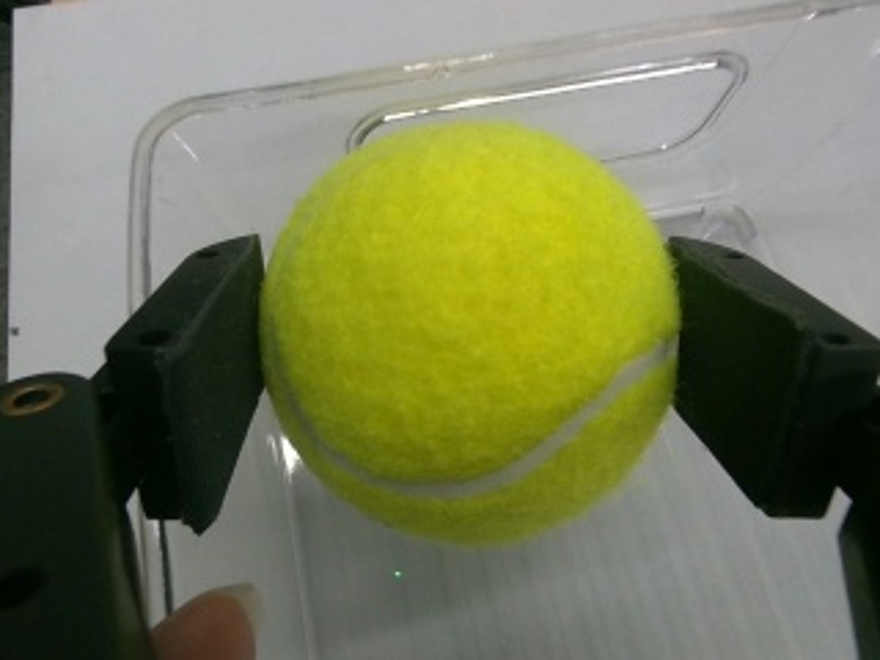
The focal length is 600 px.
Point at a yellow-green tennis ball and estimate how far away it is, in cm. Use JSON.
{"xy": [466, 331], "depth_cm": 6.4}
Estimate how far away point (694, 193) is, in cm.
18.3
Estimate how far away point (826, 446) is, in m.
0.08
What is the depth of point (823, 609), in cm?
14.3
